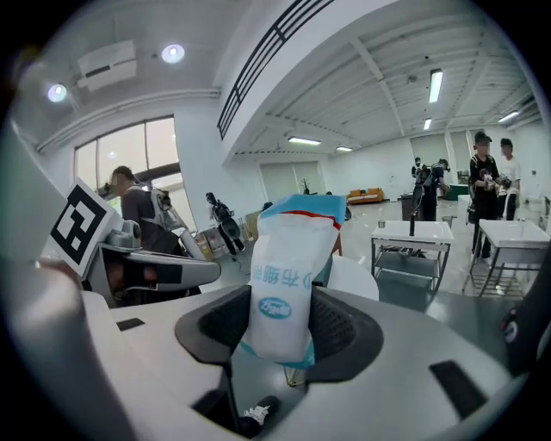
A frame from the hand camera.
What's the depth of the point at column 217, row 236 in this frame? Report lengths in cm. The estimated depth of the point at column 217, row 236 from the camera is 322.5cm.
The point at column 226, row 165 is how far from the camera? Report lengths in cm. The point at column 226, row 165 has a depth from the camera of 363.9cm.
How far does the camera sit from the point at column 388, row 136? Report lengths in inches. The depth of the point at column 388, row 136 is 149.8in.
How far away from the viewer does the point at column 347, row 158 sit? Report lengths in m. The camera is separated from the point at column 347, row 158 by 5.652m.
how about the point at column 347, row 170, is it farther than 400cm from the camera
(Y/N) Y
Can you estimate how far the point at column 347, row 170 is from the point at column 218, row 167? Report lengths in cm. The segment joining the point at column 218, row 167 and the point at column 347, row 170 has a length of 578.6cm.
